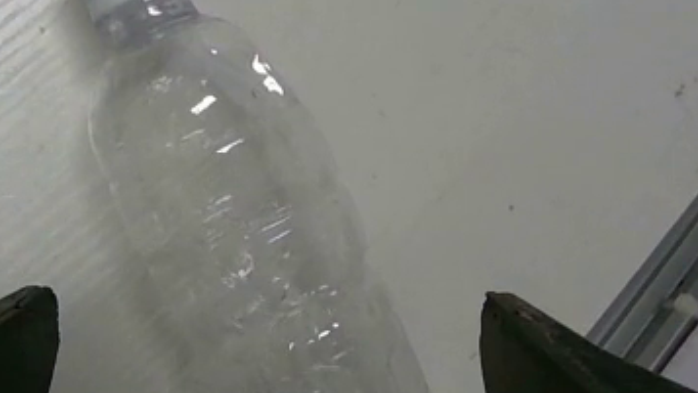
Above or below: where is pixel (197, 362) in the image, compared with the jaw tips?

below

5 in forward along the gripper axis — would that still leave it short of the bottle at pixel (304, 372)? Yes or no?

no

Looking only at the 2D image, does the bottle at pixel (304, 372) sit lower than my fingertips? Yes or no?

yes

